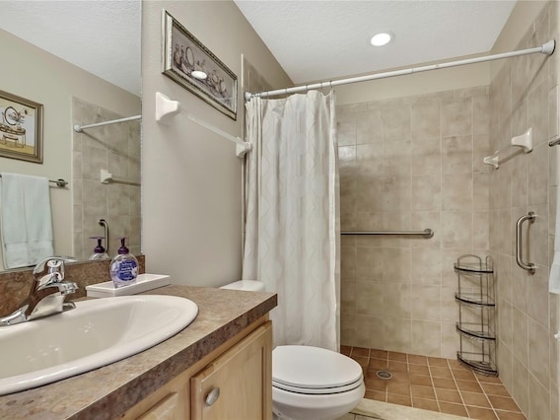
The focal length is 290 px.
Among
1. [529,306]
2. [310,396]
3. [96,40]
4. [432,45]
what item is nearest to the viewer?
[96,40]

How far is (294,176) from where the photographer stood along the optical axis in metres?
1.71

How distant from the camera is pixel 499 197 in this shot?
197 cm

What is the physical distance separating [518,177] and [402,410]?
1498 mm

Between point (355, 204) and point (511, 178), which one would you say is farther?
point (355, 204)

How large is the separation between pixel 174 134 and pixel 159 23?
1.40 feet

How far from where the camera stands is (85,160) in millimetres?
895

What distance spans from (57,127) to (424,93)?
247cm

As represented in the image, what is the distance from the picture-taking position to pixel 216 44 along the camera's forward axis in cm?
156

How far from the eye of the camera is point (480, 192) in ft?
7.25

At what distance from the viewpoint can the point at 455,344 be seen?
2251 mm

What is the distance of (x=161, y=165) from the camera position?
118 cm

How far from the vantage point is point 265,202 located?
1.72m

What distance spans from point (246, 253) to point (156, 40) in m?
1.11

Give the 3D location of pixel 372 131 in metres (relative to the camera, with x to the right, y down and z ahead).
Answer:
(0.79, -0.67, 2.51)

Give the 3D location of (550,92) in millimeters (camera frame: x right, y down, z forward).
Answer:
(1258, -547, 1340)

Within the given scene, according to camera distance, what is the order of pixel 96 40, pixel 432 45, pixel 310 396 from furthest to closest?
pixel 432 45, pixel 310 396, pixel 96 40

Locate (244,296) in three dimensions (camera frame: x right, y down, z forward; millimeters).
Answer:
(-110, 264, 903)

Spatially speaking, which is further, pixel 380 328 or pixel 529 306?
pixel 380 328

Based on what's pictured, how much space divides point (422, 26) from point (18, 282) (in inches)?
94.8

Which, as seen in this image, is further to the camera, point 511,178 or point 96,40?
point 511,178

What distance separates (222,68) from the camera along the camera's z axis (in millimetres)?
1593

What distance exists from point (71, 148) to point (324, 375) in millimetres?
1267
